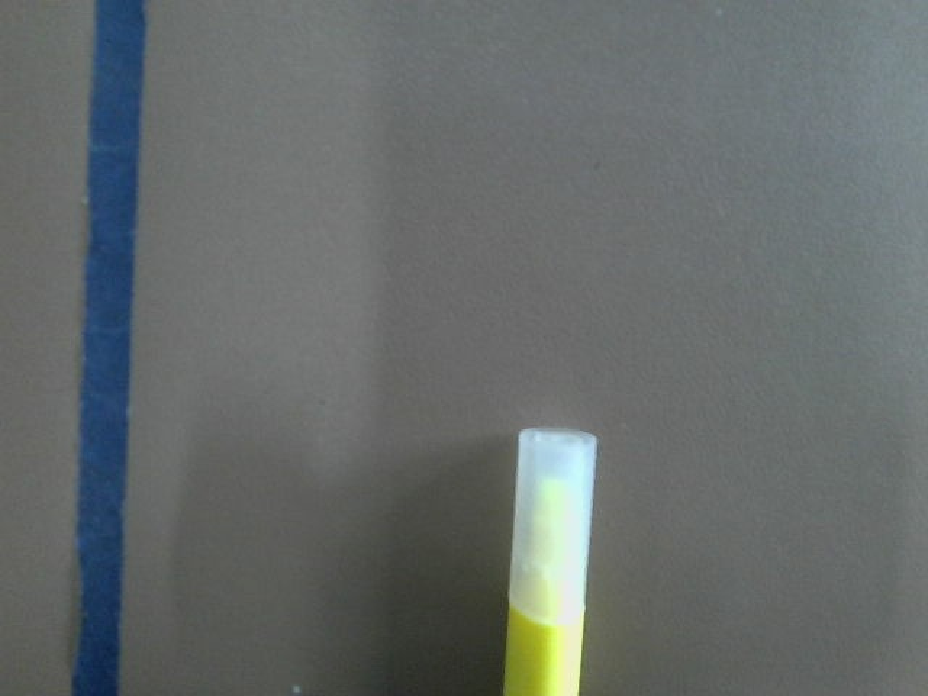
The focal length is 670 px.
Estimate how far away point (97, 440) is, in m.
0.140
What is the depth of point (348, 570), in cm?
14.4
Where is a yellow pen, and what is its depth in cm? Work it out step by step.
Position in the image: (556, 471)
Endpoints: (512, 560), (587, 566)
Size in the image = sqrt((587 - 512)**2 + (566 - 560)**2) = 75 px
Physical size ~ 1.5 cm
Distance from the camera = focal length * physical size / size in the image = 670 * 1.5 / 75 = 13.4 cm
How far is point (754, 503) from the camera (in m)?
0.145
